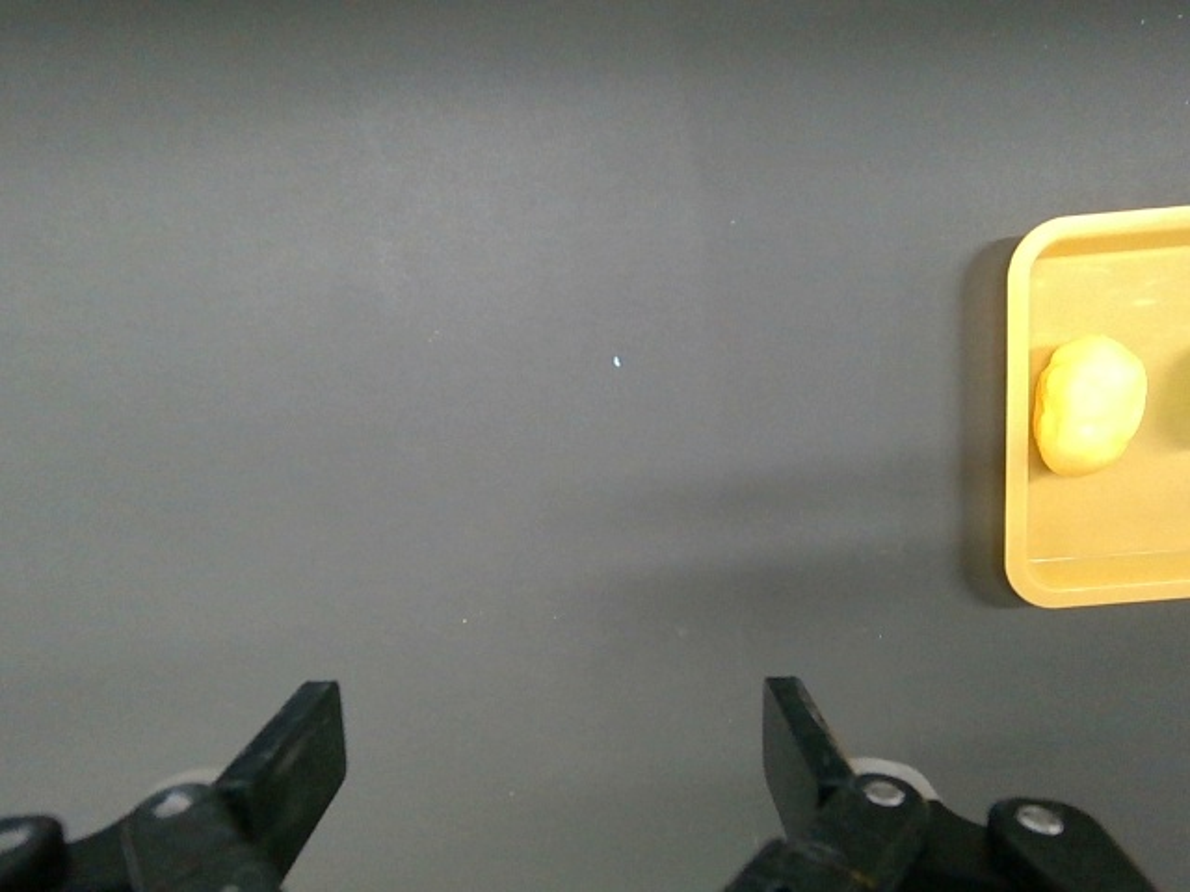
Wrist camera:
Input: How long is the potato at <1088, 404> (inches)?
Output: 3.6 in
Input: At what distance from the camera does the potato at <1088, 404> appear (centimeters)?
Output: 45.2 cm
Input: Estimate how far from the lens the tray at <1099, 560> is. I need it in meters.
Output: 0.516 m
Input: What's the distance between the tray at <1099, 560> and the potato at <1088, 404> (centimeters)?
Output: 13.7 cm
